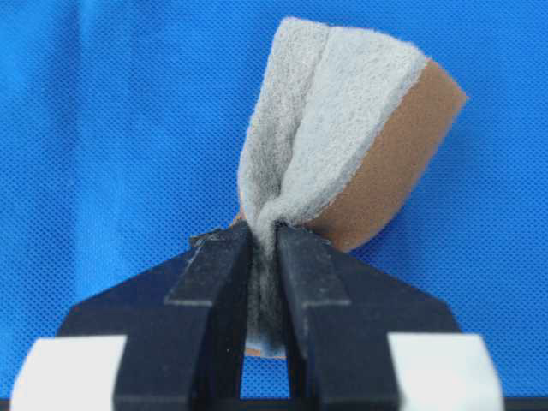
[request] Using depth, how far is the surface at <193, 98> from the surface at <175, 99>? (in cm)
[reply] Approximately 0.6 cm.
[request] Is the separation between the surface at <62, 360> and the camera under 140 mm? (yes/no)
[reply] Yes.
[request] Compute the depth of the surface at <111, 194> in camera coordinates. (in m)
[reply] Approximately 0.194 m.
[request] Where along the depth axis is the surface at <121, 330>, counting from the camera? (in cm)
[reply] Approximately 7.5 cm.
